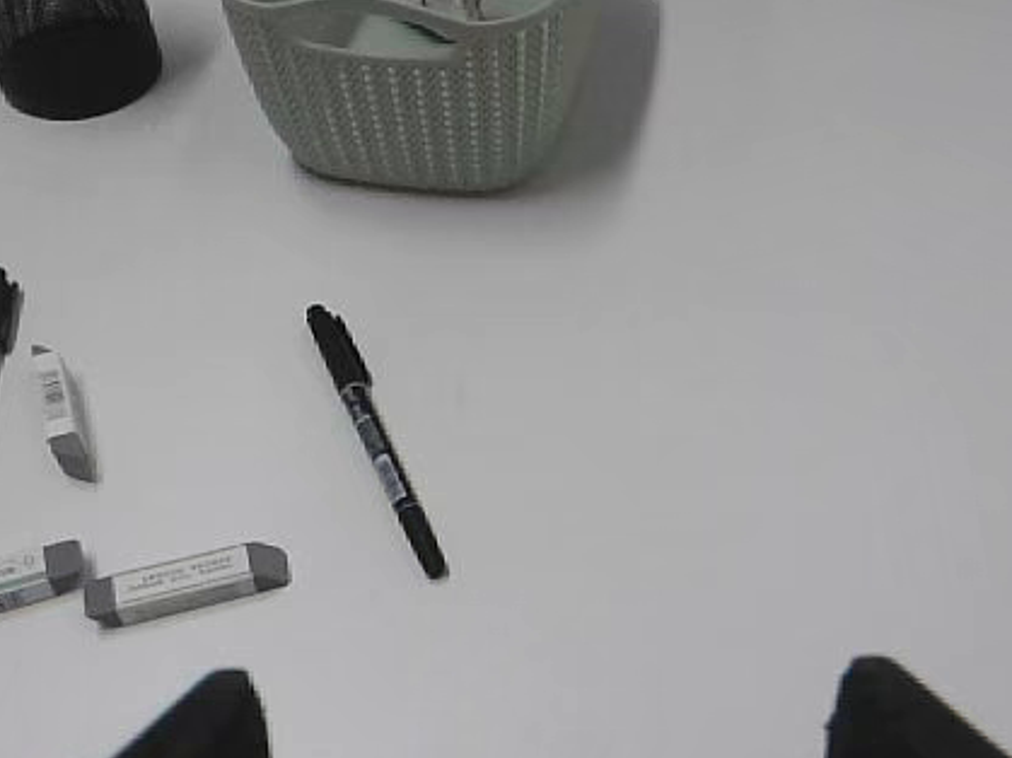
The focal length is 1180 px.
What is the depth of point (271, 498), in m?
0.427
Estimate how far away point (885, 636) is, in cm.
38.9
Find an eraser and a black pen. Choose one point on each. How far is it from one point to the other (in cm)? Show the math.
Eraser: pixel (167, 587), depth: about 39.1 cm
Black pen: pixel (339, 356), depth: about 45.7 cm
Offset in the image plane: about 9.5 cm
Depth offset = 45.7 - 39.1 = 6.6 cm
Straight-line distance = sqrt(offset in the image plane^2 + depth offset^2) = sqrt(9.5^2 + 6.6^2) = 11.6 cm
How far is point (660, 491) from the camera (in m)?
0.427
